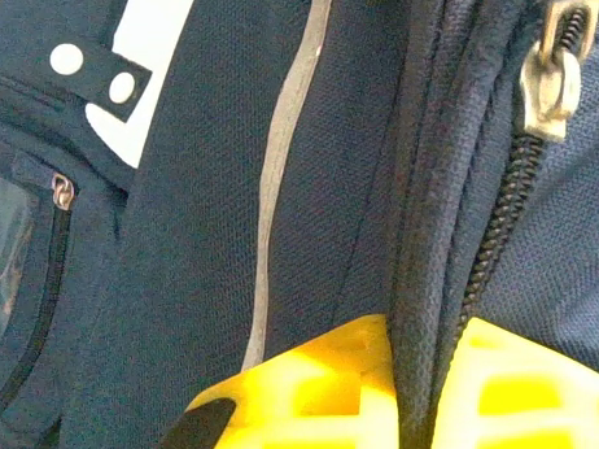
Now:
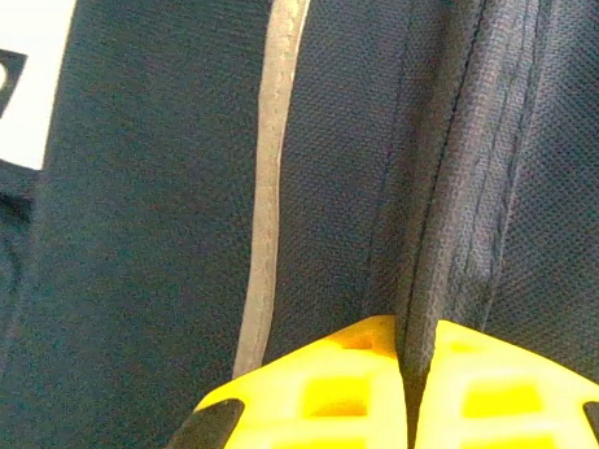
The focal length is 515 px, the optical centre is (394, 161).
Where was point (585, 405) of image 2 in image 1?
on the gripper
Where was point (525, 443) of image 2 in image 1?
on the gripper
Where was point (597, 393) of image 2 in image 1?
on the gripper
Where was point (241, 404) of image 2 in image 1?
on the gripper
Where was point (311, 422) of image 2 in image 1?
on the gripper
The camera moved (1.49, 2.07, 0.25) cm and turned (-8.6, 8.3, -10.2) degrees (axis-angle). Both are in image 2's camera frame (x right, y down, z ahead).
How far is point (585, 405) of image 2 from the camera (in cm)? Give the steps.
Same point in image 1: it moves with the camera, so can't triangulate
Depth by eye ~ 6.3 cm
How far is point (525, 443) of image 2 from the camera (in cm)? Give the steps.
Same point in image 1: it moves with the camera, so can't triangulate
Depth by eye ~ 5.8 cm
